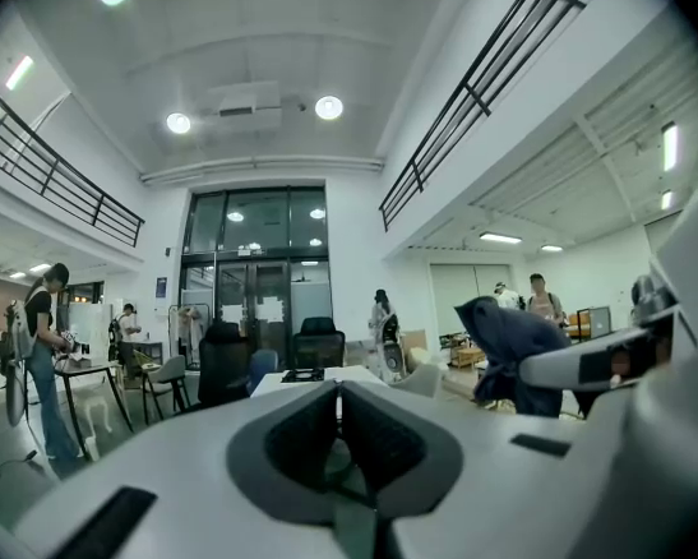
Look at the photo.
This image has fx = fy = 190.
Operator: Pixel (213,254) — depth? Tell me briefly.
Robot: Roughly 3.73m.
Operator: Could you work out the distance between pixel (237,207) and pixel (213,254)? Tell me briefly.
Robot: About 1.35m apart.
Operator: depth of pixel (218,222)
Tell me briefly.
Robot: The camera is 3.98m from pixel (218,222).
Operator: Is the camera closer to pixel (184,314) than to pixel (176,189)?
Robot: Yep.
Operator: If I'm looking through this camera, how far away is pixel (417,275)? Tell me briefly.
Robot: Pixel (417,275) sits about 4.38m away.
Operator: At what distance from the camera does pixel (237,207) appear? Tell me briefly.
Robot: Around 4.19m.
